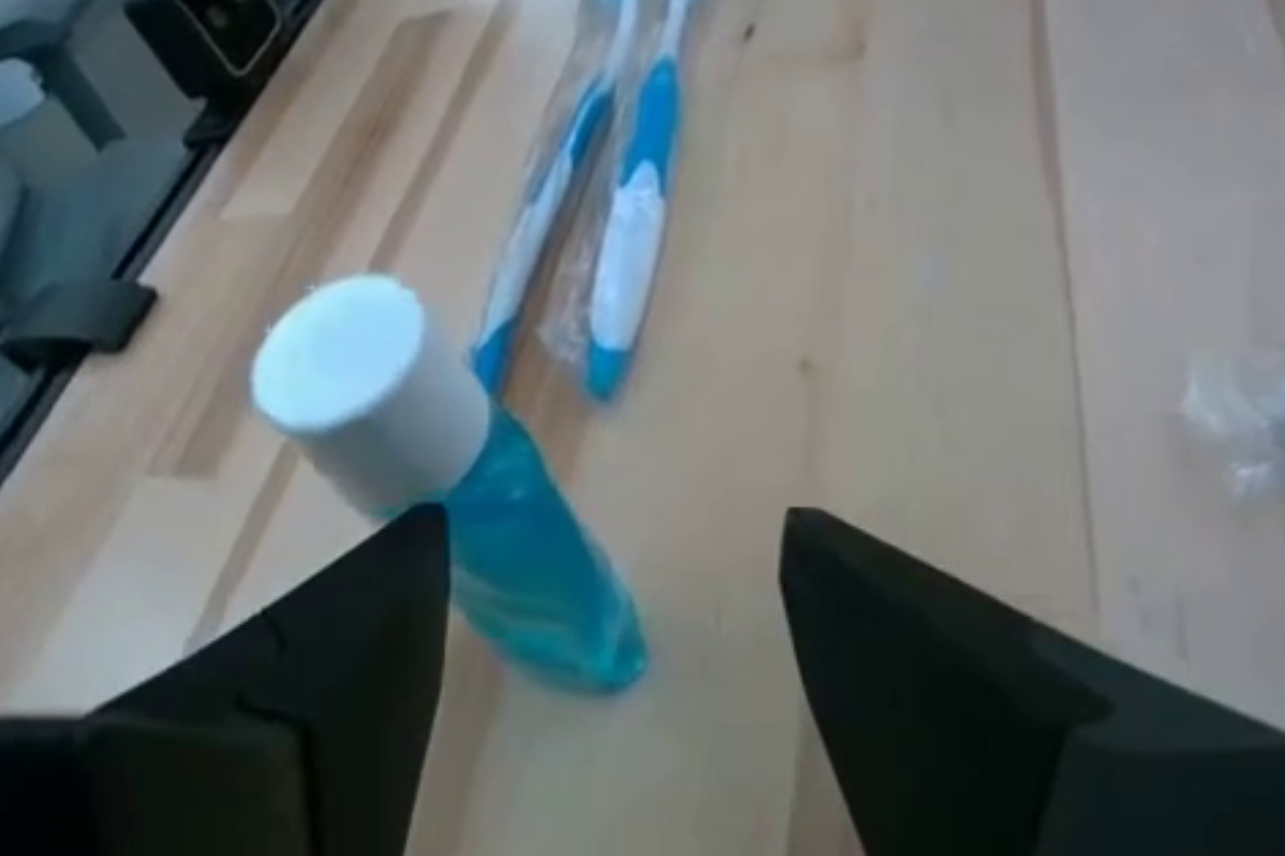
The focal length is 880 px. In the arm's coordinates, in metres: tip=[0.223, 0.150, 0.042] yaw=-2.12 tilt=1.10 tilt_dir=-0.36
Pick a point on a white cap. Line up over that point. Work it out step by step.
White cap: pixel (375, 399)
Going straight down, the gripper lands at: (715, 705)
Offset right in the picture ≈ -0.017 m
Offset up in the picture ≈ 0.003 m
Picture right, in the arm's axes = (cos(yaw), sin(yaw)) = (cos(-2.12), sin(-2.12)) = (-0.522, -0.853)
Picture up, in the arm's axes = (-sin(yaw), cos(yaw)) = (0.853, -0.522)
Move = offset right × picture right + offset up × picture up = -0.017 × (-0.522, -0.853) + 0.003 × (0.853, -0.522) = (0.011, 0.013) m
Goal = tip + move = (0.223, 0.150) + (0.011, 0.013) = (0.234, 0.163) m
Distance to move = √(0.011² + 0.013²) = 0.017 m
Lined up before the move (within 0.02 m)? 0.017 < 0.02, so yes
